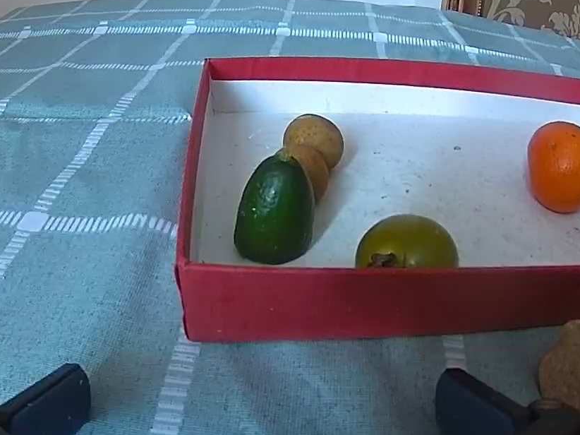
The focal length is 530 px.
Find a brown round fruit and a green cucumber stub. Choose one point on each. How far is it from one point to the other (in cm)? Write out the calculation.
Brown round fruit: at (315, 130), depth: about 23.7 cm
Green cucumber stub: at (276, 207), depth: about 18.7 cm
Gap in the image plane: about 4.4 cm
Depth gap = 23.7 - 18.7 = 5.0 cm
Total distance = sqrt(gap in the image plane^2 + depth gap^2) = sqrt(4.4^2 + 5.0^2) = 6.7 cm
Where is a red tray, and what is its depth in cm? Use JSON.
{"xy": [437, 137], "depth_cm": 28.9}
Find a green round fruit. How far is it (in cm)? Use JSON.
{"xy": [405, 239], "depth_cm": 16.5}
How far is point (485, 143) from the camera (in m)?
0.286
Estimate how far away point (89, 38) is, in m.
0.457
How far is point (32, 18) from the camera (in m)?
0.566
